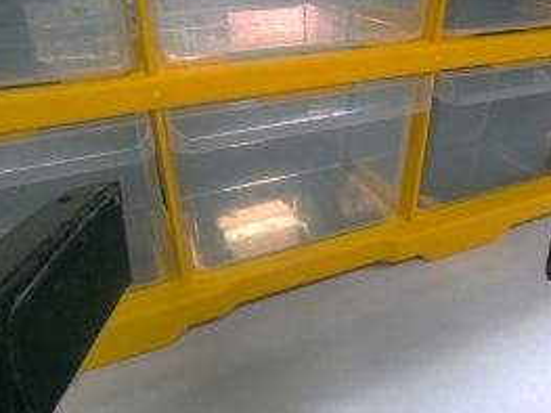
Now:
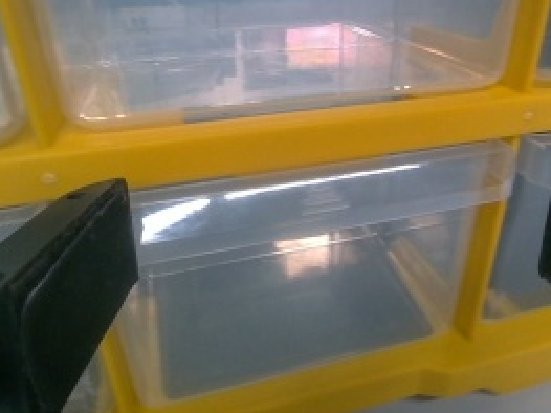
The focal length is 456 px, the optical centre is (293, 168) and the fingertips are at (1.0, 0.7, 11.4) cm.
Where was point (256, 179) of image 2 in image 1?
[273, 97]
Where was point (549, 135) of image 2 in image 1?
[452, 71]
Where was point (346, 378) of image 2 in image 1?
[329, 249]
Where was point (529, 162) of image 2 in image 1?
[441, 88]
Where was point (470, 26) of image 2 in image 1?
[399, 2]
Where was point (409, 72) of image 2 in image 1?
[360, 32]
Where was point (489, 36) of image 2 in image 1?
[412, 9]
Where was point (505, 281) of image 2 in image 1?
[430, 189]
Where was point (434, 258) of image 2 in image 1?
[383, 170]
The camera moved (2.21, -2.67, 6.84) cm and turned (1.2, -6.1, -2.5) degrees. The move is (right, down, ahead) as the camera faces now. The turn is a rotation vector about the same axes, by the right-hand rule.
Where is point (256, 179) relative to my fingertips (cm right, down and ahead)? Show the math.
Match in image 1: (273, 97)
Lens distortion: small
Corrected for the turn = (273, 97) rotated by (-1.2, 6.1, 2.5) degrees = (324, 107)
Shift in y = 107 - 179 = -72 px
Pixels from centre = 107 - 168 = -61 px
Depth = (focal length * move down - pixels from centre * move ahead) / shift = (456 * (-2.67) - (-61) * 6.84) / (-72) = (-1217.52 - (-417.24)) / (-72) = -800.28 / (-72) = 11.1 cm
Right of the camera = (x - centre x) * depth / focal length = (256 - 293) * 11.1 / 456 = -0.9 cm
Down from the camera = (y - centre y) * depth / focal length = (179 - 168) * 11.1 / 456 = 0.3 cm
From the fingertips = (right, down, depth) - fingertips = (-0.9, 0.3, 11.1) - (1.0, 0.7, 11.4) = (-1.9, -0.4, -0.3) cm
Would the fingertips close on that exact spot? yes
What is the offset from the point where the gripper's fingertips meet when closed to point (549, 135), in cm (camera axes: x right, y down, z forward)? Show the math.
Match in image 1: (452, 71)
Lens distortion: small
Corrected for the turn = (452, 71) rotated by (-1.2, 6.1, 2.5) degrees = (512, 85)
Shift in y = 85 - 135 = -50 px
Pixels from centre = 85 - 168 = -83 px
Depth = (focal length * move down - pixels from centre * move ahead) / shift = (456 * (-2.67) - (-83) * 6.84) / (-50) = (-1217.52 - (-567.72)) / (-50) = -649.8 / (-50) = 13.0 cm
Right of the camera = (x - centre x) * depth / focal length = (549 - 293) * 13.0 / 456 = 7.3 cm
Down from the camera = (y - centre y) * depth / focal length = (135 - 168) * 13.0 / 456 = -0.9 cm
From the fingertips = (right, down, depth) - fingertips = (7.3, -0.9, 13.0) - (1.0, 0.7, 11.4) = (6.3, -1.6, 1.6) cm
Would the fingertips close on that exact spot? no
